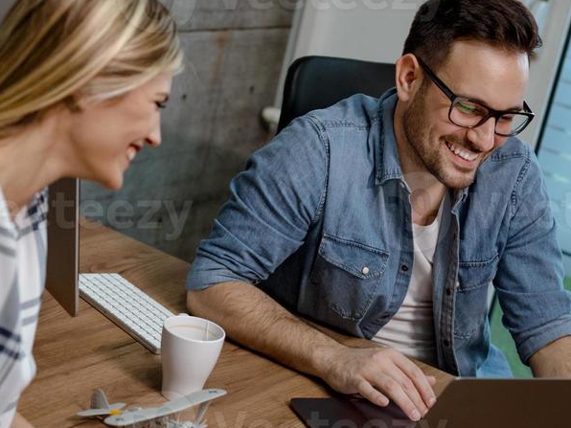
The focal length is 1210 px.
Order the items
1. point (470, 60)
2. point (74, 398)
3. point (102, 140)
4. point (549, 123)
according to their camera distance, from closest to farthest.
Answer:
point (102, 140), point (74, 398), point (470, 60), point (549, 123)

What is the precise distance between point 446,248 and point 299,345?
498 millimetres

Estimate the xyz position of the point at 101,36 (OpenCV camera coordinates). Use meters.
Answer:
(-0.19, -0.18, 1.26)

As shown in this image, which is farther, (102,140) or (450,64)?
(450,64)

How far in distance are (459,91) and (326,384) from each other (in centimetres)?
60

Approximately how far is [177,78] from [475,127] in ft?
4.48

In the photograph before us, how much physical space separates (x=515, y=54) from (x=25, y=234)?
3.45 ft

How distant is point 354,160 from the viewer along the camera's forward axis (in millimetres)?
2156

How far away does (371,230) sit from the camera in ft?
7.08

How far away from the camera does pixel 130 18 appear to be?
4.21 feet

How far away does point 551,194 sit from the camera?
3663 mm

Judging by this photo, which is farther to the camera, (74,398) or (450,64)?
(450,64)

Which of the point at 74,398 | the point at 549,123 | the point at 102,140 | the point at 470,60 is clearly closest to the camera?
the point at 102,140

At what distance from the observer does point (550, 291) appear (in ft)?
7.34

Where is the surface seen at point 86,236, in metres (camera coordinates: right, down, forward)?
(-0.37, 0.04, 2.23)

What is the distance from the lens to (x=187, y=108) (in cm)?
342

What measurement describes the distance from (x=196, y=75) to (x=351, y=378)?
1822mm

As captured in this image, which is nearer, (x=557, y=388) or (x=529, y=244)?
(x=557, y=388)

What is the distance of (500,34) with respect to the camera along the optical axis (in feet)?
6.80

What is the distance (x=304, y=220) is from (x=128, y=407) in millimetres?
668

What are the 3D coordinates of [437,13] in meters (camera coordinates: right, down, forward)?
(0.27, -0.35, 2.15)

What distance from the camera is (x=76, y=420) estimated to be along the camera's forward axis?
1.50m

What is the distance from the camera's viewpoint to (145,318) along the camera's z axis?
1820 mm
